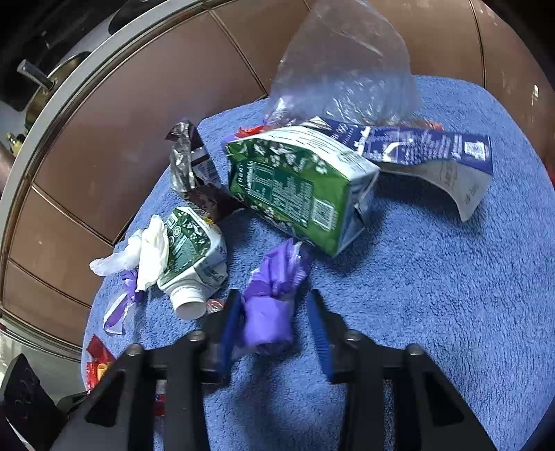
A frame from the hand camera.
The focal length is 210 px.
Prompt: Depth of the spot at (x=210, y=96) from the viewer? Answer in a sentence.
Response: The camera is 0.393 m from the spot at (x=210, y=96).

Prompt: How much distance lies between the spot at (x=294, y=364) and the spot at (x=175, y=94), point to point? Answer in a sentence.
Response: It's about 0.511 m.

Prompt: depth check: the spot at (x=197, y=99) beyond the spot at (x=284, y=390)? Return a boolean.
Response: True

